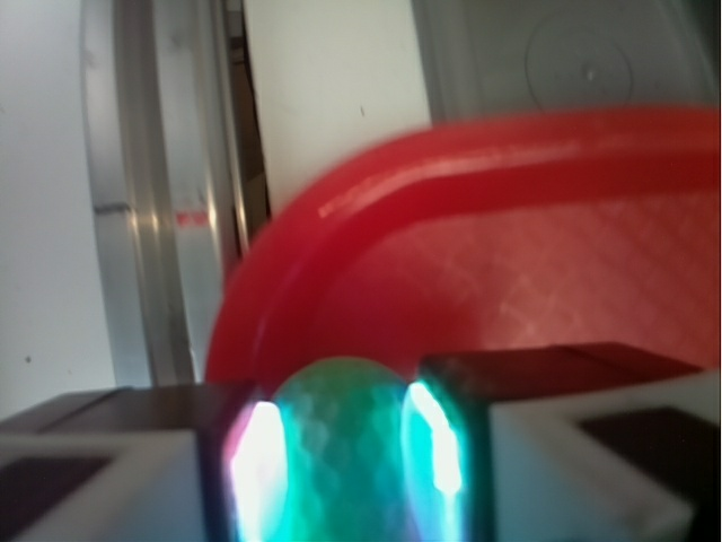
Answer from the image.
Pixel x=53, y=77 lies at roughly 0.108m from the camera.
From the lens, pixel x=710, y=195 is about 0.082m away.
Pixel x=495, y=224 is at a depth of 0.084m.
